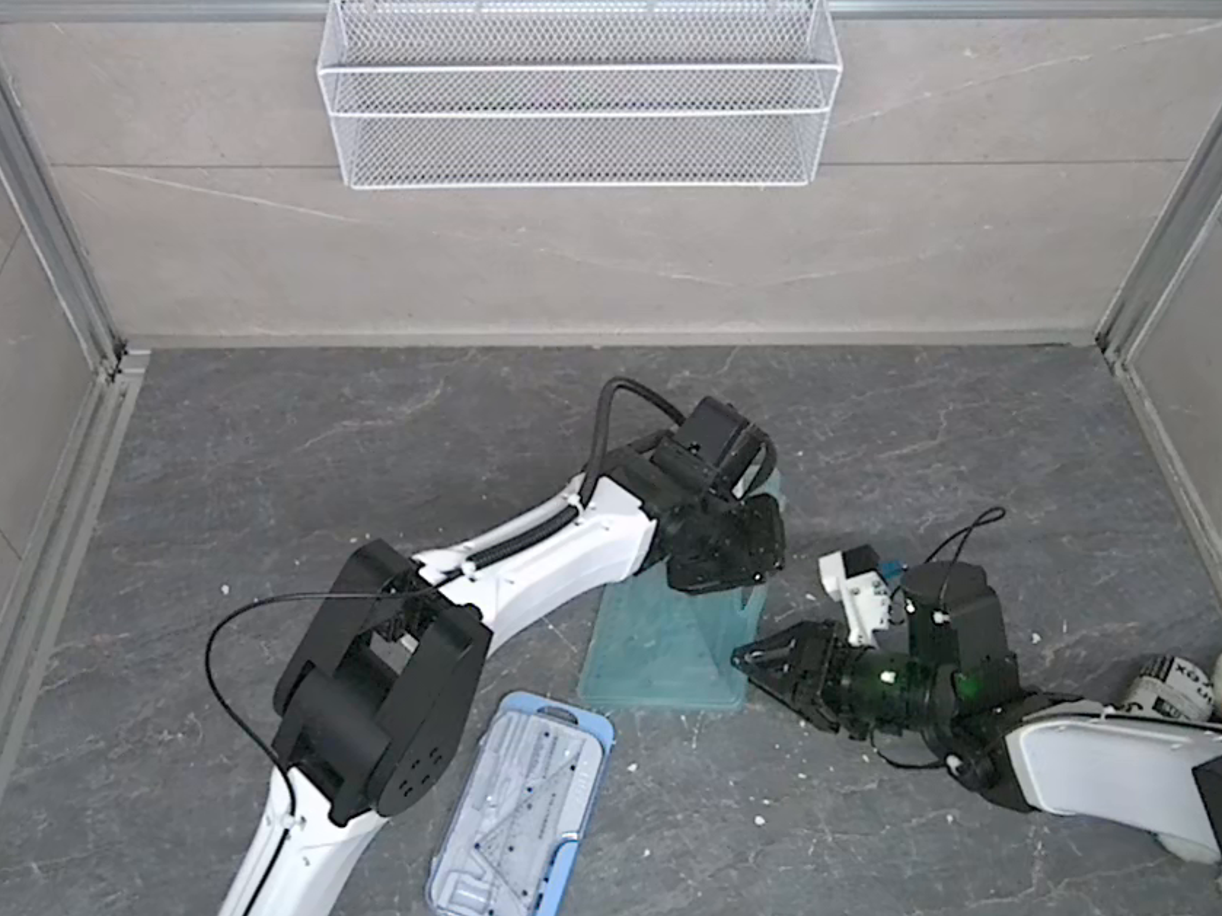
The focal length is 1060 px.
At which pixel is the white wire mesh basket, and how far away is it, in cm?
(728, 105), 90.1 cm
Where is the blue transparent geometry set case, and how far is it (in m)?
(503, 861), 0.843 m
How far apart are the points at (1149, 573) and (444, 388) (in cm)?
74.7
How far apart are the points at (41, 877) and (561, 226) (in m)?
0.78
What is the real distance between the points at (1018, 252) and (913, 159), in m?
0.20
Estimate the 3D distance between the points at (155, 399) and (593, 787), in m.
0.66
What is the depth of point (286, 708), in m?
0.60
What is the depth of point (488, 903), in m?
0.82
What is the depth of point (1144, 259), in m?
1.18
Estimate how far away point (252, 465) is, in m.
1.13
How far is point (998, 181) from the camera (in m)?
1.11
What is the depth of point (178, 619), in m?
1.00
